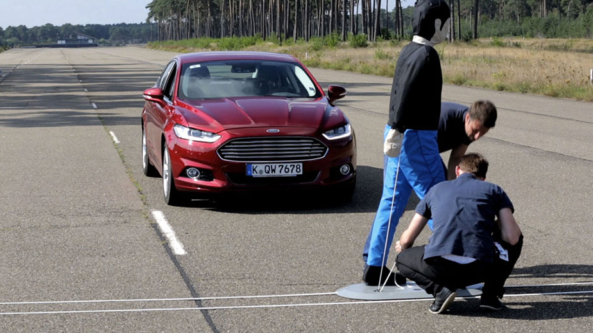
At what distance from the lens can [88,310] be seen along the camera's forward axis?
5.26 meters

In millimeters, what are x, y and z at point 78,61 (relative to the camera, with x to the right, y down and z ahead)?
(-17986, -8663, 69733)

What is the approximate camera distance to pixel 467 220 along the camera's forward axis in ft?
16.2

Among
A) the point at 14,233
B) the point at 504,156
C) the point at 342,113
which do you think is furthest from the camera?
the point at 504,156

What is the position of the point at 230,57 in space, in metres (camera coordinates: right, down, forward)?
(-0.79, -1.29, 10.02)

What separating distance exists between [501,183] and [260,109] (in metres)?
3.22

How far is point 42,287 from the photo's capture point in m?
5.80

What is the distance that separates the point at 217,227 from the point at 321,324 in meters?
2.92

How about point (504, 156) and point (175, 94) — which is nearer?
point (175, 94)

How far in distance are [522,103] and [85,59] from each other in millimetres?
58964

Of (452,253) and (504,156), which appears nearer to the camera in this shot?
(452,253)

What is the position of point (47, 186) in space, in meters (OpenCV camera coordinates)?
(-2.95, 0.23, 10.04)

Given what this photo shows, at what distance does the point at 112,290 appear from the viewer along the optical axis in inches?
225

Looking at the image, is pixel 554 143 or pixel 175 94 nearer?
pixel 175 94

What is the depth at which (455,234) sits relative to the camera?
16.3ft

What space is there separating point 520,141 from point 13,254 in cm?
992

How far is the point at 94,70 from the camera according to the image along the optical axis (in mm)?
49822

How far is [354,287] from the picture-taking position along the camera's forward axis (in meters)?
5.60

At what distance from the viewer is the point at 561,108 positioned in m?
21.6

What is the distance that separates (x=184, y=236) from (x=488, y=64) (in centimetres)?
3263

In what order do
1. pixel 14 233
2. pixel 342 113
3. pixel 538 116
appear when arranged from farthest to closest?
pixel 538 116 > pixel 342 113 > pixel 14 233

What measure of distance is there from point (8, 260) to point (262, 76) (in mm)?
4046

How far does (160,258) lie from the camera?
6591mm
